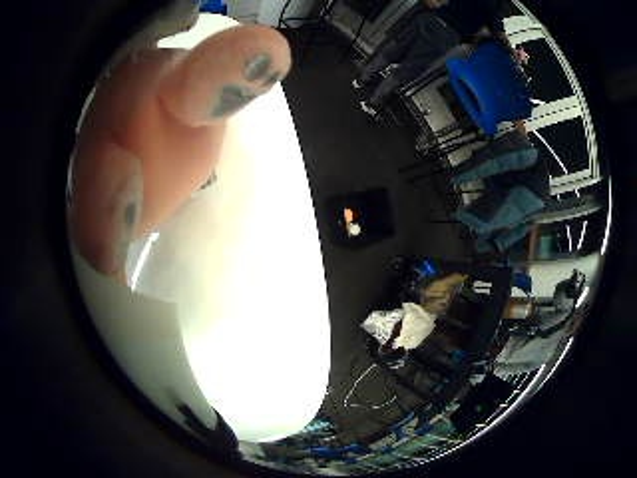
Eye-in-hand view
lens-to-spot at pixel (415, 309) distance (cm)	74.5
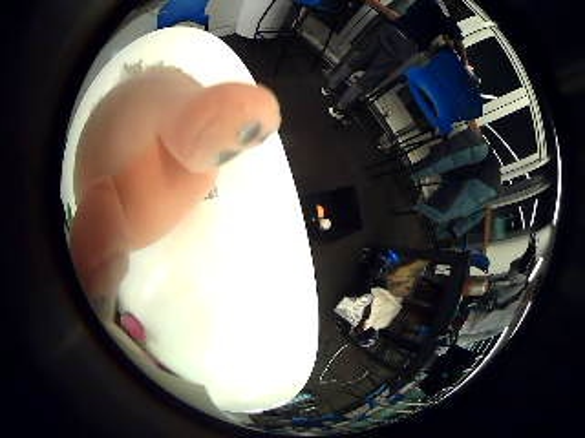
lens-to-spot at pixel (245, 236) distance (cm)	10.7
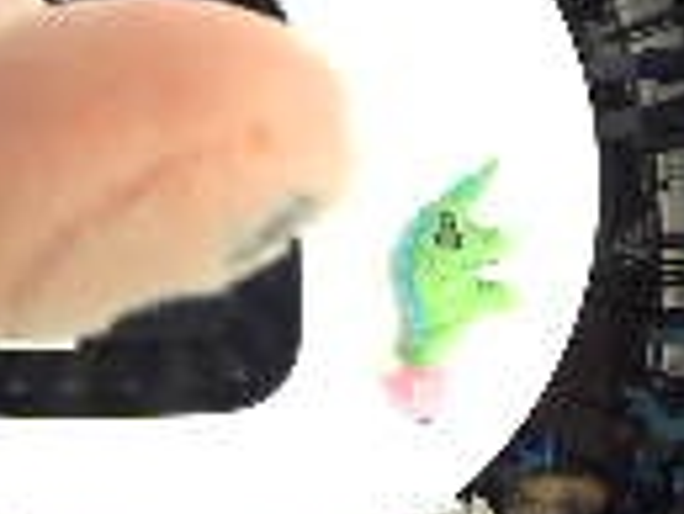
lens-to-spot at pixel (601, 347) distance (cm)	190.3
